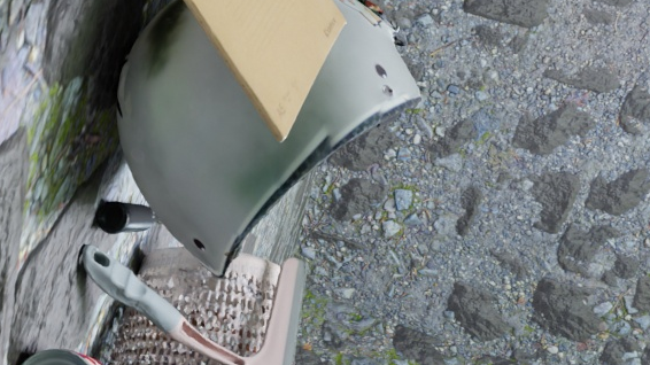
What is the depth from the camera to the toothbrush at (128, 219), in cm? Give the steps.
Edge pixels: (93, 220), (156, 220)
Actual size across the view ≈ 5.6 cm
Size in pixels = 156 - 93 = 63 px
Focal length ≈ 1050 px
Depth = focal length · actual size / size in pixels = 1050 · 5.6 / 63 = 93.3 cm
